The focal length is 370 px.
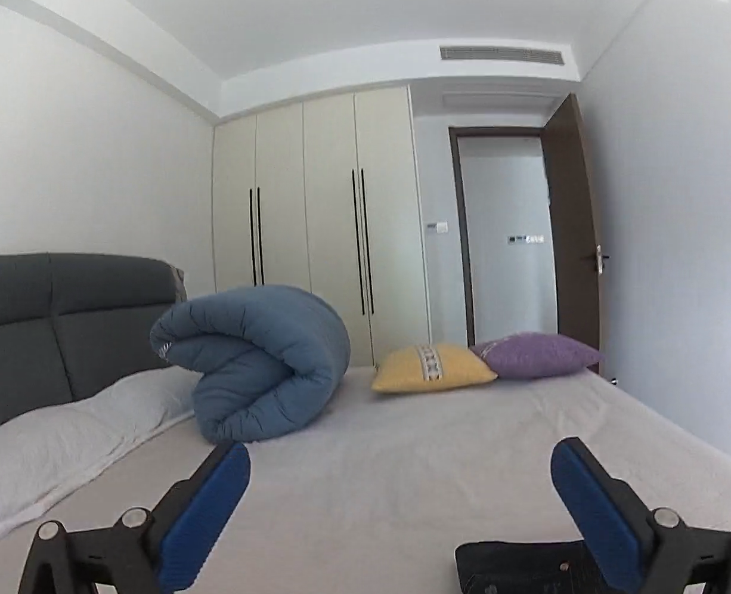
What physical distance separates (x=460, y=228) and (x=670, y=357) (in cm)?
228.9

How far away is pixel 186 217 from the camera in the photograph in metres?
2.632

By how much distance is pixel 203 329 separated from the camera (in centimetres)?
96.0

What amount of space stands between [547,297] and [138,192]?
389.4cm

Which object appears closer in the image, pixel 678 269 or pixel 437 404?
pixel 437 404

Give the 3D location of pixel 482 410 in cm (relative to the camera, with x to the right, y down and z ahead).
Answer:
(32.7, 31.8, 95.7)

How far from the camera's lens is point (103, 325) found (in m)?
1.210

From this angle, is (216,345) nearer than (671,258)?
Yes

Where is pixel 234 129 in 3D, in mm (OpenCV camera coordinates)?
(-1246, -1570, 3021)

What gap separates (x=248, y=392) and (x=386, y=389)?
1.484 feet

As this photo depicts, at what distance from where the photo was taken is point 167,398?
1101mm

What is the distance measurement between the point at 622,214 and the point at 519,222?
138.2 centimetres

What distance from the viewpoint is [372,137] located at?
2.919m

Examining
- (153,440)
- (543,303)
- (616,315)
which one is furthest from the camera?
(543,303)

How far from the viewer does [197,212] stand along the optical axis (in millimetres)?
2810

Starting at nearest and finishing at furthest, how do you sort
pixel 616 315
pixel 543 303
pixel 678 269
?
pixel 678 269 → pixel 616 315 → pixel 543 303

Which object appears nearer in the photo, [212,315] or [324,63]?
[212,315]

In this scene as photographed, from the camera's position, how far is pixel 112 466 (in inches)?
28.40

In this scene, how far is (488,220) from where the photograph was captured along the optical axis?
3627 mm

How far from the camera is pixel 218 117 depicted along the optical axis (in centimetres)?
292.5

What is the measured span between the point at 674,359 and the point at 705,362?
0.313m

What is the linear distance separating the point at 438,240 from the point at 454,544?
10.682 ft

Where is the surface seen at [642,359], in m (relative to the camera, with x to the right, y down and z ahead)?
(2.040, 0.432, 2.114)
